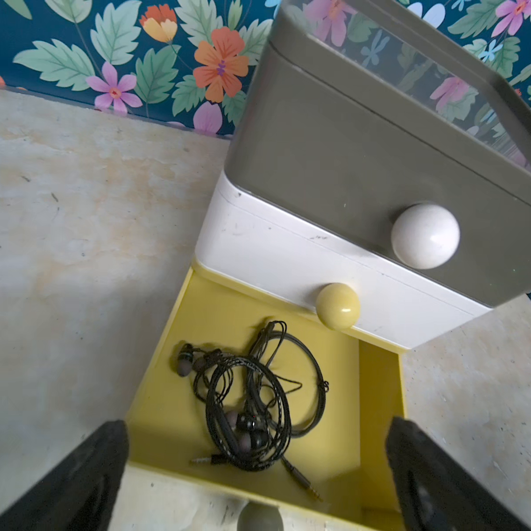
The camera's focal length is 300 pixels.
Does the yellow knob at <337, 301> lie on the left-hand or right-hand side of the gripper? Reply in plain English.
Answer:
Measured against the claw, the yellow knob at <337, 301> lies right.
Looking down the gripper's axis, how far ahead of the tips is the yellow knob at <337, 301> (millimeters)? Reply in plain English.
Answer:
Along the gripper's pointing direction, the yellow knob at <337, 301> lies ahead of the fingertips by 95 mm.
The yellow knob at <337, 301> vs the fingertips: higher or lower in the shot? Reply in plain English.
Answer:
The yellow knob at <337, 301> is higher in the shot.
